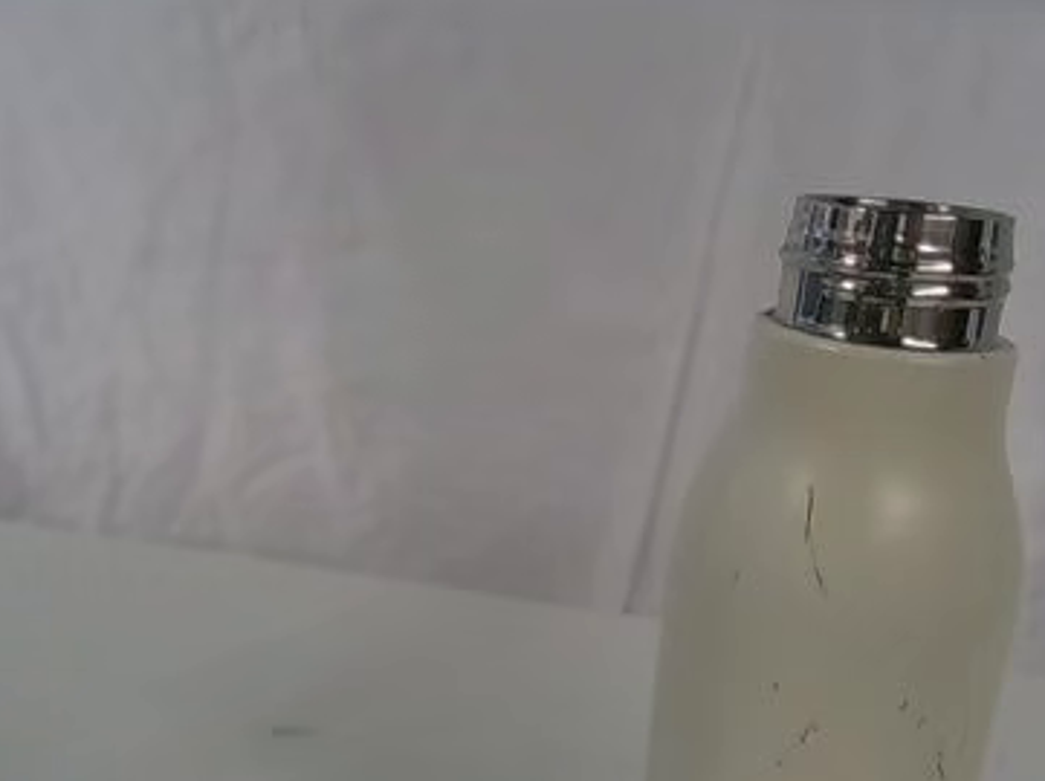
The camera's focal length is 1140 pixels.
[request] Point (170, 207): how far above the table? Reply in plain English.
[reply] Measured up from the table, point (170, 207) is at 17.6 centimeters.
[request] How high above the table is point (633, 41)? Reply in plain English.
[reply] Point (633, 41) is 27.4 centimeters above the table.
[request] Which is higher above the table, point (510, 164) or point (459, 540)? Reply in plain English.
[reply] Of point (510, 164) and point (459, 540), point (510, 164) is higher.
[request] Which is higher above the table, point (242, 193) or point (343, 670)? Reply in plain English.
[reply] Of point (242, 193) and point (343, 670), point (242, 193) is higher.
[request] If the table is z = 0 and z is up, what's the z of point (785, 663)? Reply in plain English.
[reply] Relative to the table, the height of point (785, 663) is 14.5 centimeters.
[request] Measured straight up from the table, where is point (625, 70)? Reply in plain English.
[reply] Measured up from the table, point (625, 70) is at 26.0 centimeters.
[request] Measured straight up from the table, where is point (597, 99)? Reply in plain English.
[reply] Point (597, 99) is 24.6 centimeters above the table.
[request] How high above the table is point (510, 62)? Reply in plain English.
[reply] Measured up from the table, point (510, 62) is at 26.1 centimeters.
